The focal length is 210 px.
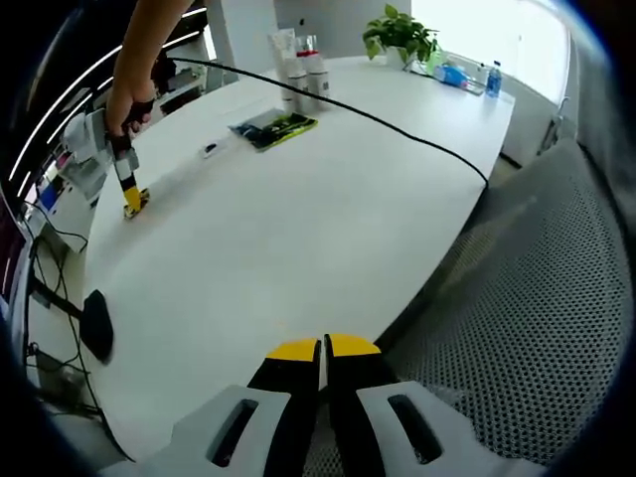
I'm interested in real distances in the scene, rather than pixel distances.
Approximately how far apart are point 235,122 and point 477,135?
0.512m

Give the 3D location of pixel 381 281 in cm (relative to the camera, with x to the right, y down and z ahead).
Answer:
(4.7, 3.4, 15.9)

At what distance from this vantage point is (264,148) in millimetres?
290

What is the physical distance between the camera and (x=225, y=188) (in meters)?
0.246

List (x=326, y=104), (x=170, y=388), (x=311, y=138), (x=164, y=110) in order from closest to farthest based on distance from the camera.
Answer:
(x=170, y=388) < (x=311, y=138) < (x=326, y=104) < (x=164, y=110)

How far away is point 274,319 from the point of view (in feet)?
0.487

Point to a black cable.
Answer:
(398,129)

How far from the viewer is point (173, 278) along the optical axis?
0.175 meters

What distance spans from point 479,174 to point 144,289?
43.8 centimetres

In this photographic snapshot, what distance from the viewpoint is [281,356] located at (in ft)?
0.269

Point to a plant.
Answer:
(399, 32)

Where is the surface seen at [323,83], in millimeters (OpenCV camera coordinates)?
(3, -292, 320)

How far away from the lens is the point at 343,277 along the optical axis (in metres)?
0.164

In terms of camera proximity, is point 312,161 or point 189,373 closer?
point 189,373

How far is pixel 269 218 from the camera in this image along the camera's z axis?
0.208m

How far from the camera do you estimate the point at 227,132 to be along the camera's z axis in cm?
35.8

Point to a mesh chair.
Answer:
[537,298]

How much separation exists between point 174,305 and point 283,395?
0.165 m

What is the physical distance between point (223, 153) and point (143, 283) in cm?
23.7

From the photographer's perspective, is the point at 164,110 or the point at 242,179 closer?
the point at 242,179

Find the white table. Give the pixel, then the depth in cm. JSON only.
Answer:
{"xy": [328, 219], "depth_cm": 20.0}
